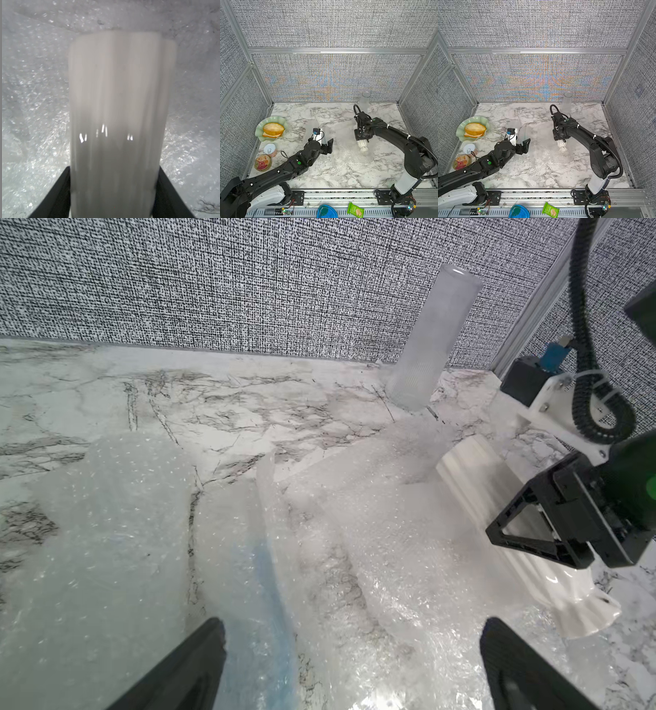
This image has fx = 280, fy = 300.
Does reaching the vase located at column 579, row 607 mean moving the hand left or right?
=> right
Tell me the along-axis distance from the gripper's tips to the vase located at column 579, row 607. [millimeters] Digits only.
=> 90
